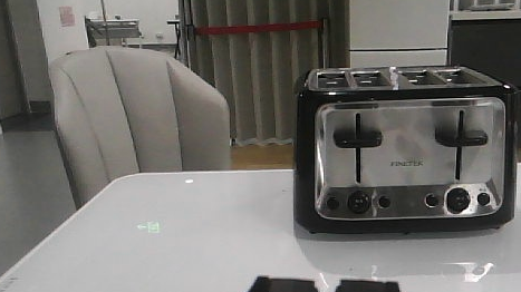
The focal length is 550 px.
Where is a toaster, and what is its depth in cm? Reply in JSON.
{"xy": [405, 149], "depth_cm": 62.1}
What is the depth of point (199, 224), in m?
0.709
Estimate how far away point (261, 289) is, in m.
0.109
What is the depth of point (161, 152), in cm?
159.9
